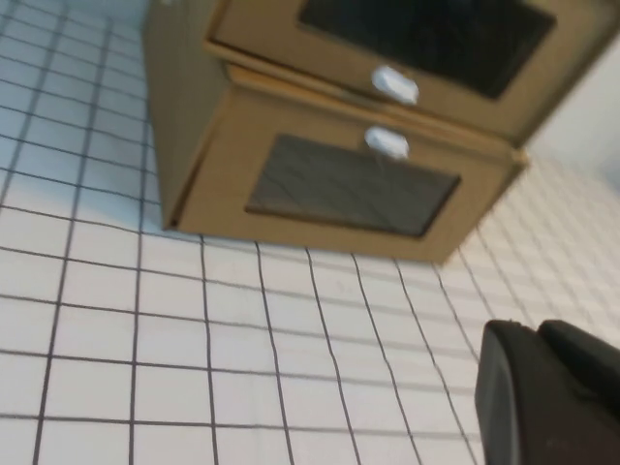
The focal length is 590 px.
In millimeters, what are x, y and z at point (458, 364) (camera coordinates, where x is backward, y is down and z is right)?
(-451, 97, 112)

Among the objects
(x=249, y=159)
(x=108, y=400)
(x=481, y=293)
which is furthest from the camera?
(x=481, y=293)

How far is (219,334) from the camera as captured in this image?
37.8 centimetres

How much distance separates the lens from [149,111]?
0.53 m

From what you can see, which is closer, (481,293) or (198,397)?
(198,397)

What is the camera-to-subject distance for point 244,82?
1.159 ft

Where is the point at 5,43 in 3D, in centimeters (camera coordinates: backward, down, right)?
(-52.0, -17.1, -26.9)

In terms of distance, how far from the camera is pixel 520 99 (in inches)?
17.01

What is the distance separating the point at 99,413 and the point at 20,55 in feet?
1.16

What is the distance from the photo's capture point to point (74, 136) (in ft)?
1.52

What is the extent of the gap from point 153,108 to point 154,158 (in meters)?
0.06

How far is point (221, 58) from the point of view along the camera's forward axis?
1.210 ft

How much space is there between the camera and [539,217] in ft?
2.31

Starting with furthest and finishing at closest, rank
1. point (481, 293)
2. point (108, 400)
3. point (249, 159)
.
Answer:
1. point (481, 293)
2. point (249, 159)
3. point (108, 400)

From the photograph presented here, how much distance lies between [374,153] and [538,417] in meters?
0.36

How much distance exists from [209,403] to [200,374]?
0.02 meters

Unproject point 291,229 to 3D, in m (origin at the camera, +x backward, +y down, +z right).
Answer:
(-0.457, -0.007, -0.016)

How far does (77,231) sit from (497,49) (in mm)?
305

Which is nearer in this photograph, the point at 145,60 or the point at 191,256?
the point at 191,256

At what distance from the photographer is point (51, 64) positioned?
0.53 metres

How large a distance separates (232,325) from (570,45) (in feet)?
0.98

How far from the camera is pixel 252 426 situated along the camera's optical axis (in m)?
0.34
